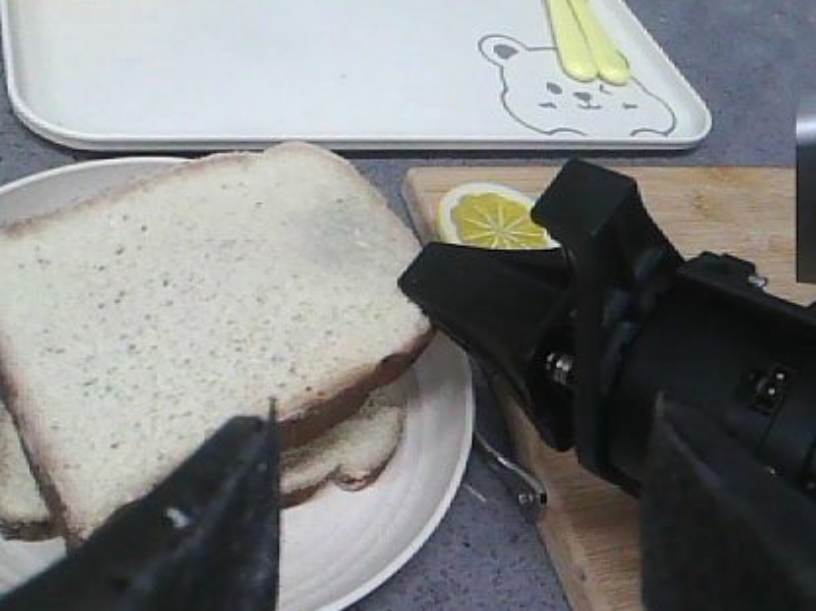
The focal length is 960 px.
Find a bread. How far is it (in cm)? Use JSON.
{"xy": [217, 289], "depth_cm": 31.2}
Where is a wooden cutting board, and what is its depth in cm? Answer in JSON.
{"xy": [734, 211], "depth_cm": 50.1}
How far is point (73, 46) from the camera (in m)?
0.455
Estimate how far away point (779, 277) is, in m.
0.472
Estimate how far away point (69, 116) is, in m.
0.421
